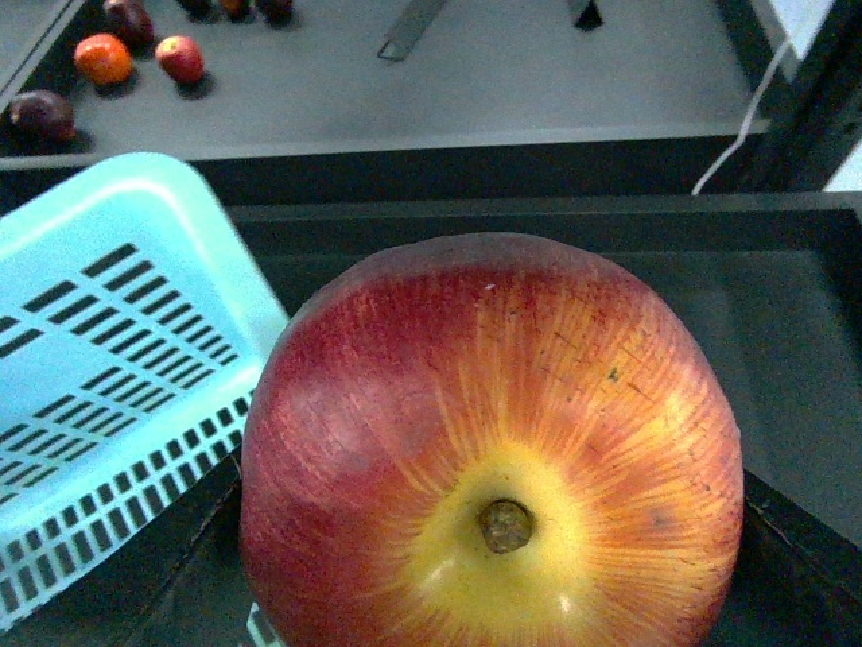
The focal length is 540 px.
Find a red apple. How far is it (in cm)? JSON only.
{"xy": [492, 446], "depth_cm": 6.2}
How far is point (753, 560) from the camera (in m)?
0.07
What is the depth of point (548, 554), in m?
0.07
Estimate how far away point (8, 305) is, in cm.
23.1
